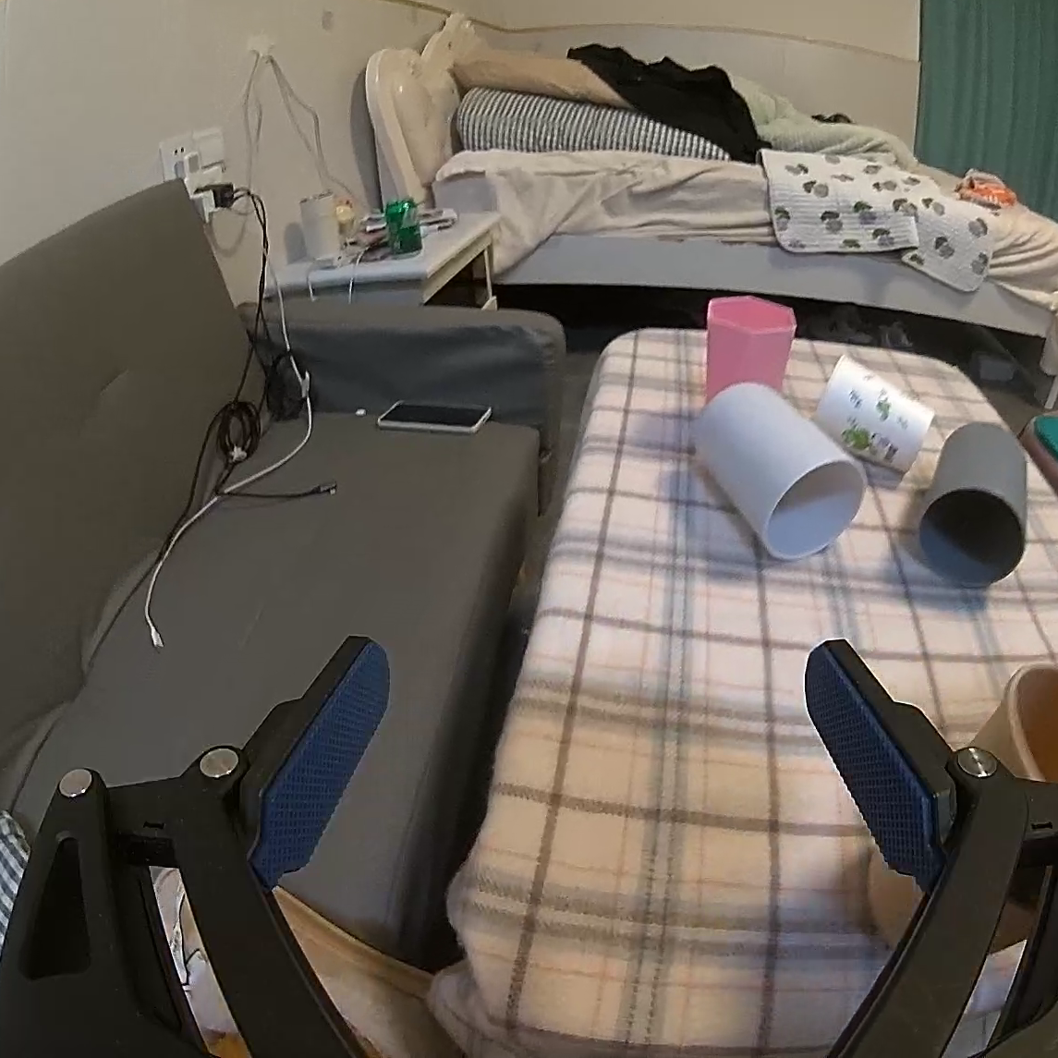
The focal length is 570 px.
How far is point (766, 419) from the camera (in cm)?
32.3
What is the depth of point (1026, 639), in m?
0.261
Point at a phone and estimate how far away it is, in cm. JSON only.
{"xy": [435, 417], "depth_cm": 82.4}
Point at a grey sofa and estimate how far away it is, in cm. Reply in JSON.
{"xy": [248, 560], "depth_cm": 59.4}
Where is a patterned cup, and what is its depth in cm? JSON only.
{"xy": [874, 412], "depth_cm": 36.5}
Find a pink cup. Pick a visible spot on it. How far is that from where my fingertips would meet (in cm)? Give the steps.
Where the fingertips would meet: pixel (594, 638), depth ≈ 13.1 cm
Pink cup: pixel (745, 347), depth ≈ 37.1 cm
Ahead = object depth - fingertip depth = 37.1 - 13.1 = 24.0 cm
Right of the fingertips ≈ 10.2 cm
Down from the fingertips ≈ -13.2 cm
Straight-line distance = √(ahead² + right² + down²) = √(24.0² + 10.2² + (-13.2)²) = 29.2 cm
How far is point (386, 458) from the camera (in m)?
0.751
